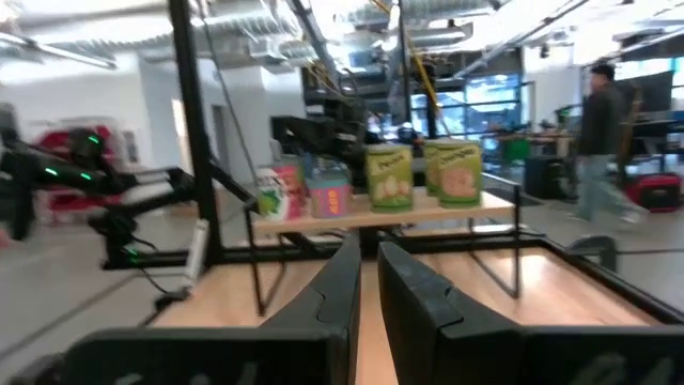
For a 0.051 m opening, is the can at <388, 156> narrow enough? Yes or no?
No
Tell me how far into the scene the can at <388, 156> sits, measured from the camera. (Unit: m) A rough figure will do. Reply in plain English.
The depth is 0.51 m.
